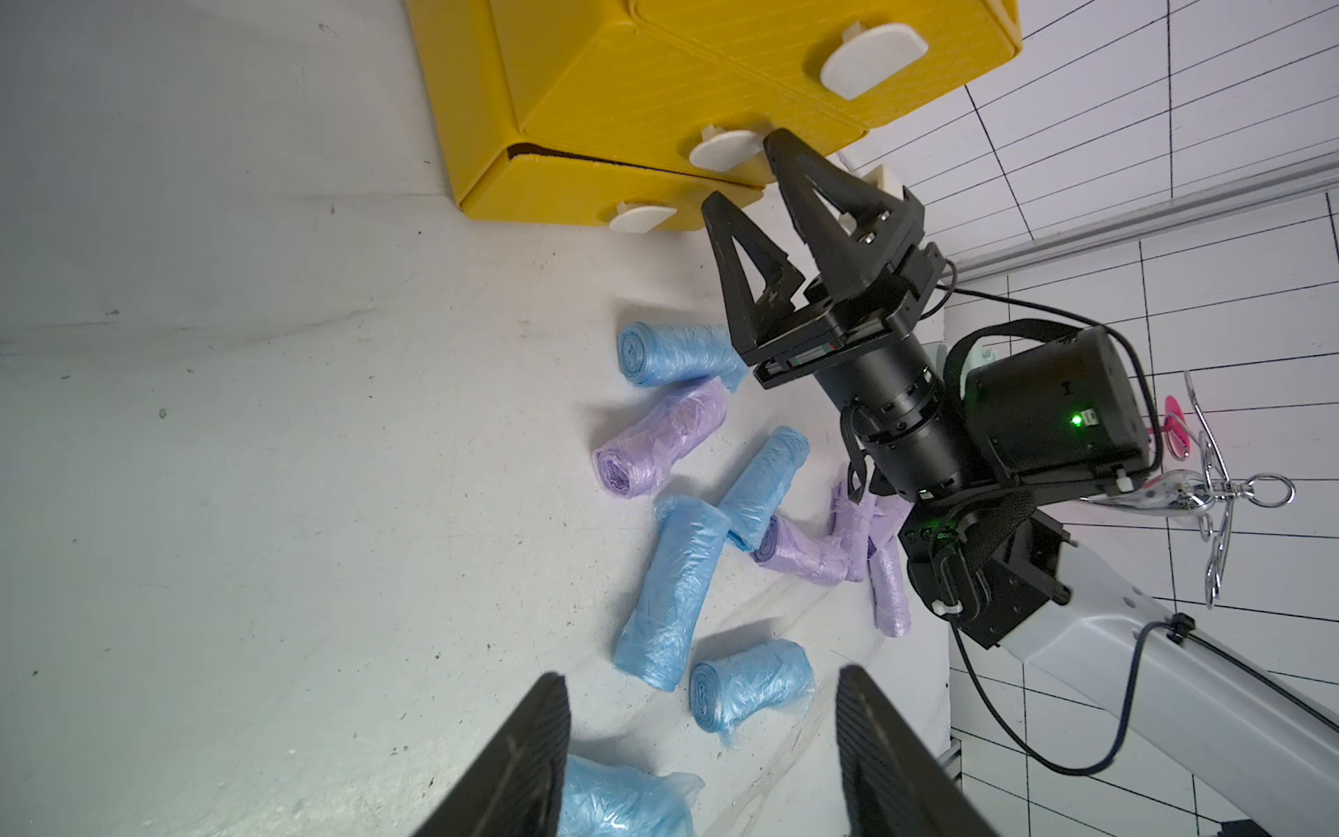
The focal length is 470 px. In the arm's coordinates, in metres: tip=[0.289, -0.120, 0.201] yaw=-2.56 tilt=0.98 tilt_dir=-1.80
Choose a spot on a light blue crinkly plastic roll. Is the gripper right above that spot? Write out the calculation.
Light blue crinkly plastic roll: pixel (662, 623)
Going straight down, the gripper lands at: (401, 575)
Offset right in the picture ≈ 0.135 m
Offset up in the picture ≈ -0.039 m
Picture right, in the arm's axes = (cos(yaw), sin(yaw)) = (cos(-2.56), sin(-2.56)) = (-0.836, -0.549)
Picture up, in the arm's axes = (-sin(yaw), cos(yaw)) = (0.549, -0.836)
Move = offset right × picture right + offset up × picture up = 0.135 × (-0.836, -0.549) + (-0.039) × (0.549, -0.836) = (-0.134, -0.042) m
Target = tip + move = (0.289, -0.120) + (-0.134, -0.042) = (0.155, -0.162) m
Length of the move = √((-0.134)² + (-0.042)²) = 0.140 m
Lined up (within 0.02 m)? 0.140 ≥ 0.02, so no
